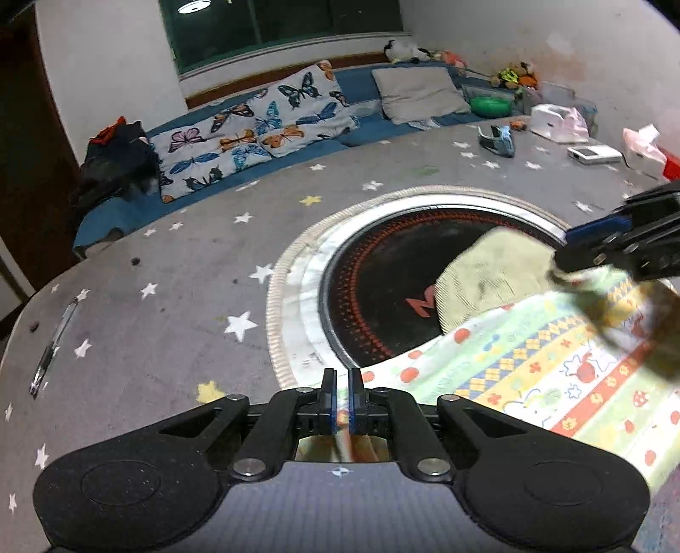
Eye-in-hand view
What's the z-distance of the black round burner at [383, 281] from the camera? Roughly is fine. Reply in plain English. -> It's 25 cm away.
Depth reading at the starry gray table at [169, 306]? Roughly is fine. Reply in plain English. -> Roughly 27 cm.
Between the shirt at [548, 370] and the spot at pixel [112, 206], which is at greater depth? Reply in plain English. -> My answer is the spot at pixel [112, 206].
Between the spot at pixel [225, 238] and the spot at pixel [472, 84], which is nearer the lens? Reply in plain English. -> The spot at pixel [225, 238], by the look of it.
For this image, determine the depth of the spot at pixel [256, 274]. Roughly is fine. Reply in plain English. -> 28 cm, roughly.
